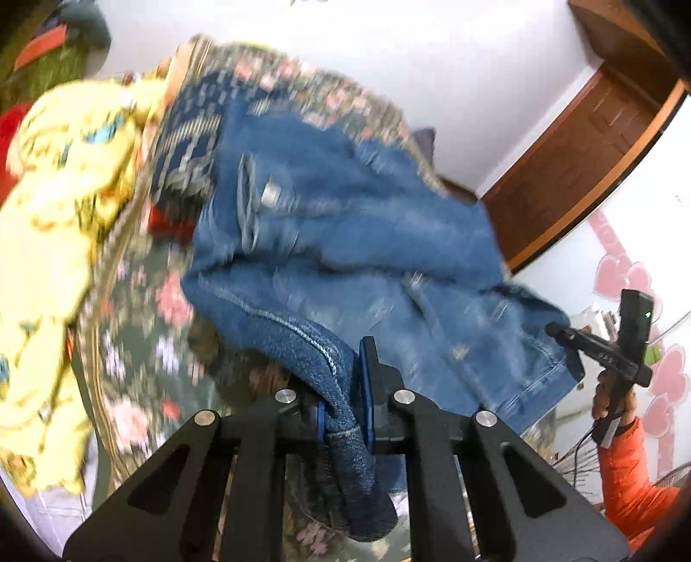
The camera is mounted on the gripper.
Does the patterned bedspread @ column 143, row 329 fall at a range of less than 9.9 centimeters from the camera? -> no
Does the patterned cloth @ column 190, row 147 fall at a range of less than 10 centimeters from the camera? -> no
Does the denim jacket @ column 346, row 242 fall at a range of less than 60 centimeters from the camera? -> yes
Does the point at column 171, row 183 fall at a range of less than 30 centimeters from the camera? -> yes
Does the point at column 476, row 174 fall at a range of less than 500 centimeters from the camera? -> yes
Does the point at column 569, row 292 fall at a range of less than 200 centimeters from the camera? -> yes
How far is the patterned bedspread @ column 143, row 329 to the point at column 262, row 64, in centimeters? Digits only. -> 63.1
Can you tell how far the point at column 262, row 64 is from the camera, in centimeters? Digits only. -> 46.5
